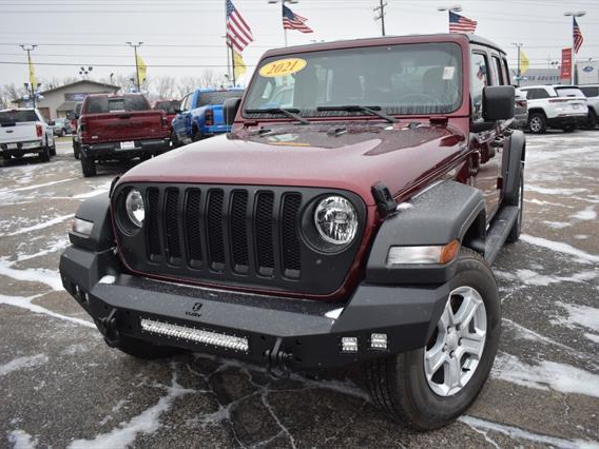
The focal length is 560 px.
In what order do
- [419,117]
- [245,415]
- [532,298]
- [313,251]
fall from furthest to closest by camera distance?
[532,298]
[419,117]
[245,415]
[313,251]

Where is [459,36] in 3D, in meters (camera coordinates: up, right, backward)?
(1.31, 1.11, -3.84)

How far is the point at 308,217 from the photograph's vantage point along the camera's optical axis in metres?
2.45

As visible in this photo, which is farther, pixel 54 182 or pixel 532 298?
pixel 54 182

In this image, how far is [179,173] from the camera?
110 inches

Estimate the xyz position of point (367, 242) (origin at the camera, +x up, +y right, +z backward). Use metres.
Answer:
(-0.08, 0.29, -2.39)

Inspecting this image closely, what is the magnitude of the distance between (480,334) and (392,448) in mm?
719

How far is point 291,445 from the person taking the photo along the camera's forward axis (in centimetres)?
268

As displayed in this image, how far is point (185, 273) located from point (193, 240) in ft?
0.59

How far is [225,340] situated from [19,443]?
126cm

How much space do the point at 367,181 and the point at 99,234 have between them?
4.91 feet

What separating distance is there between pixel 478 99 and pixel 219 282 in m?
2.26

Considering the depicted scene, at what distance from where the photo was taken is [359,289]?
2.32m

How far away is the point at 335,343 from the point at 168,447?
1.08 meters

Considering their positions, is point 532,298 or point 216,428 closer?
point 216,428

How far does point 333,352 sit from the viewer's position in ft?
7.50

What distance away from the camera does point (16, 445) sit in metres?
2.79

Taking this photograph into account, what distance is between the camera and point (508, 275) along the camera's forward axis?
16.3ft

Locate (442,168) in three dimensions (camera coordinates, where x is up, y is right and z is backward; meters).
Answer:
(0.31, 0.79, -3.08)

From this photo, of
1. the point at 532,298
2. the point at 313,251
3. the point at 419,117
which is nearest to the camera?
the point at 313,251

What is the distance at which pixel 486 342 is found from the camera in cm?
285

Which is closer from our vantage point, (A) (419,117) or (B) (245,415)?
(B) (245,415)

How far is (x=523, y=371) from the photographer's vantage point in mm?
3259
